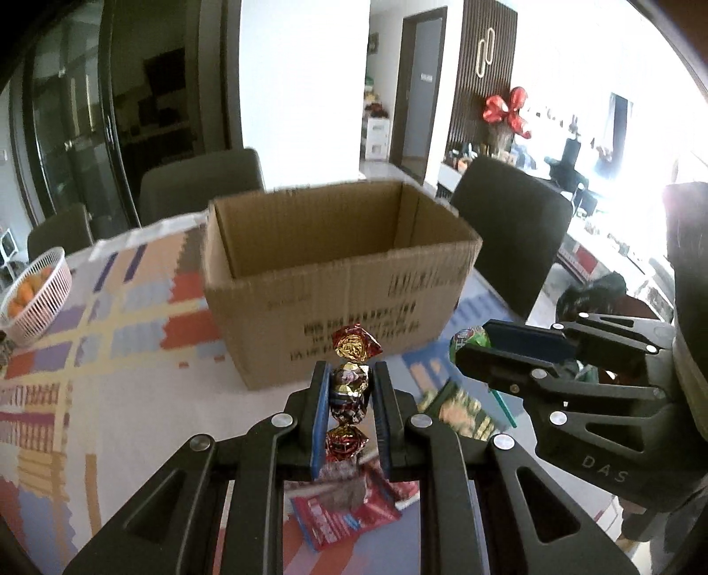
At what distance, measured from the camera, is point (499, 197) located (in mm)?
649

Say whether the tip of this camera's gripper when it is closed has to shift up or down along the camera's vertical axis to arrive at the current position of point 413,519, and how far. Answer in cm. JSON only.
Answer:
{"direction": "down", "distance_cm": 15.8}

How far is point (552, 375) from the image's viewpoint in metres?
0.100

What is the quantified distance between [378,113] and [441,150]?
1.340 meters

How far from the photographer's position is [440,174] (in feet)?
7.305

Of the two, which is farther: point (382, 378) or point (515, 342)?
point (515, 342)

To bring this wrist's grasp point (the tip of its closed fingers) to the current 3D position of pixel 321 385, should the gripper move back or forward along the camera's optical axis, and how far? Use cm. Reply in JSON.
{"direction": "back", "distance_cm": 3.2}

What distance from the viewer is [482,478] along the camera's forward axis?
61mm

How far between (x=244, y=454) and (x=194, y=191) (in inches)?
29.59

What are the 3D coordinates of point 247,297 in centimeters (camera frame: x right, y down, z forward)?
(-6.9, -0.2, 17.2)

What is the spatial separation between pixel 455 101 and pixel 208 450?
268.1cm

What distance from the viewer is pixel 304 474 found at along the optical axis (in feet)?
0.212

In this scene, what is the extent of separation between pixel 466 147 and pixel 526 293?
6.836 ft

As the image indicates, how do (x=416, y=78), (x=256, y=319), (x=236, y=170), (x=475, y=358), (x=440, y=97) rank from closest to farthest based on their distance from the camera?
(x=475, y=358) → (x=256, y=319) → (x=236, y=170) → (x=440, y=97) → (x=416, y=78)

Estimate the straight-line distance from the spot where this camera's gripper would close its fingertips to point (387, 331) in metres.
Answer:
0.133

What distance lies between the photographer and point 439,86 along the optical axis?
1.871 metres

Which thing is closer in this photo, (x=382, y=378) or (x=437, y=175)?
(x=382, y=378)

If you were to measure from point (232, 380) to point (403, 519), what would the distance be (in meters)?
0.225

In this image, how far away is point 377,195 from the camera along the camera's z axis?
30.9cm

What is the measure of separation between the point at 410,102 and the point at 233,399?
12.114 feet

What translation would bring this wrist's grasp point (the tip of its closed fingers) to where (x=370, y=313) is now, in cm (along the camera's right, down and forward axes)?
(1.7, -2.4, 9.8)

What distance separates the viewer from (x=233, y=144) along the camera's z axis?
1.052 meters

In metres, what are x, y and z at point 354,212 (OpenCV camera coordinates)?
(0.004, -0.106, 0.316)

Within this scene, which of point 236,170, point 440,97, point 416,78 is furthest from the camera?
point 416,78

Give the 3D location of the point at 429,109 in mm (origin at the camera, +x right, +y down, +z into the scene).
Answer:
(915, -2220, 2479)

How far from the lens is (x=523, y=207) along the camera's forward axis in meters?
0.595

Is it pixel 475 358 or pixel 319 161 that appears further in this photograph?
pixel 319 161
